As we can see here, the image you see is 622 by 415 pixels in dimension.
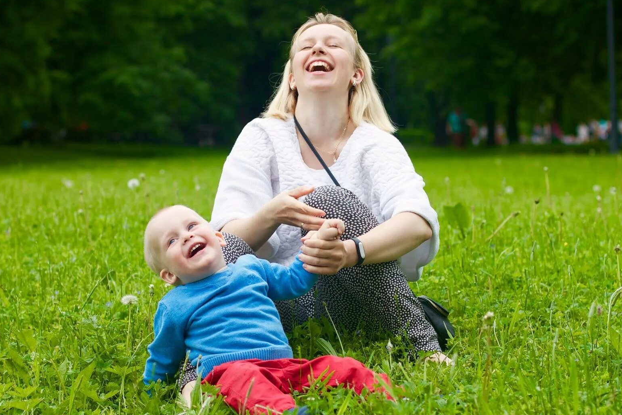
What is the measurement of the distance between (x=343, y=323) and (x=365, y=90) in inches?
42.0

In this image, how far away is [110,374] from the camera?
124 inches

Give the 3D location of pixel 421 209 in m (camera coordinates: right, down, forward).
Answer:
(0.42, 0.01, 3.22)

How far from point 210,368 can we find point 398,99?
1964 inches

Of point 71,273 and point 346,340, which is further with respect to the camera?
point 71,273

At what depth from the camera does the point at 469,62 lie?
2666cm

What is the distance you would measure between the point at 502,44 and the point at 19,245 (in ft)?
75.2

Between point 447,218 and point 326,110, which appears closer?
point 326,110

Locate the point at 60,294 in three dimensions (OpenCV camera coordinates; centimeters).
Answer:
(-129, 44, 425)

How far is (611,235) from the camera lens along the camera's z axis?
5.35 m

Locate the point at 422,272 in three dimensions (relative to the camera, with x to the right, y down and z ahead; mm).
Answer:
(619, 358, 4685)

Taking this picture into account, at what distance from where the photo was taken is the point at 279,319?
3.00 m

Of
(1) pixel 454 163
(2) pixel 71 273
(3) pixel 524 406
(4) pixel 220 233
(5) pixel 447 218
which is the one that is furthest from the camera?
(1) pixel 454 163

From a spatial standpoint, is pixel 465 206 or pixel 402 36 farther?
pixel 402 36

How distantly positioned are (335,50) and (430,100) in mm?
41977

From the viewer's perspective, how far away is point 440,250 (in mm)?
5227

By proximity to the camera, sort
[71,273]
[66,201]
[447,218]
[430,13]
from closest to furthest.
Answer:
[71,273] < [447,218] < [66,201] < [430,13]

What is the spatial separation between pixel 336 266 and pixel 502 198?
565cm

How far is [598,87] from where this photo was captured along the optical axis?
3696cm

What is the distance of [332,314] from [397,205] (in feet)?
1.80

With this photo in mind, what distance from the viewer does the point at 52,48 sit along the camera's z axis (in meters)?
29.4

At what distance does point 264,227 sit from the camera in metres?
3.26

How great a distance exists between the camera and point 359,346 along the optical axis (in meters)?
3.41
